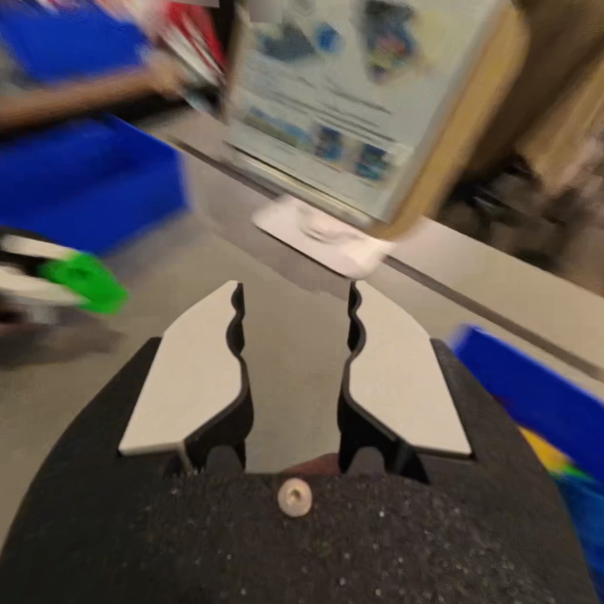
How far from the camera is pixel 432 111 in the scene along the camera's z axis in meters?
0.30

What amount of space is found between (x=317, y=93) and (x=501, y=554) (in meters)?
0.43

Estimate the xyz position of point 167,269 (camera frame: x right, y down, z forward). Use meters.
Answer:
(-0.221, -0.052, 0.454)

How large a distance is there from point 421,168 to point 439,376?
0.31 meters

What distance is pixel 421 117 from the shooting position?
30.4 cm

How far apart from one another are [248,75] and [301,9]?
3.85 inches

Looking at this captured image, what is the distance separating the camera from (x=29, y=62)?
60.5 cm

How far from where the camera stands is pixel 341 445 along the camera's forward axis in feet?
0.99

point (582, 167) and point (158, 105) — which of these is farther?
point (582, 167)

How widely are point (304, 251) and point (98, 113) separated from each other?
2.442ft

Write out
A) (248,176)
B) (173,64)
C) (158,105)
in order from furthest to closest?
(158,105) > (173,64) > (248,176)

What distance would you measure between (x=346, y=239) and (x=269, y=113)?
0.23 metres

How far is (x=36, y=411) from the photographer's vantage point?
12.21 inches

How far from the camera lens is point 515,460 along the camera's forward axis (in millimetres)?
59

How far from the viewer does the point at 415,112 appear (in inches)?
12.02

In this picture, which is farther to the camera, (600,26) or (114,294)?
(600,26)

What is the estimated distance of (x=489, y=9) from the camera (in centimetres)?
26.0

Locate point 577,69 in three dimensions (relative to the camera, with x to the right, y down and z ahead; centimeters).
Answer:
(94.5, -80.0, 98.7)

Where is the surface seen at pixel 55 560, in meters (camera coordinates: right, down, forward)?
(-0.039, 0.041, 0.044)

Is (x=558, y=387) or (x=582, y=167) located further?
(x=582, y=167)

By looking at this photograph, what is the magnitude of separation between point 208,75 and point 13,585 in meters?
1.57

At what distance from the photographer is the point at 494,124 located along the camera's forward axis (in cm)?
123.1

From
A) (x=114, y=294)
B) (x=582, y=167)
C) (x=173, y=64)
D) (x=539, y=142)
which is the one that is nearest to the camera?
(x=114, y=294)
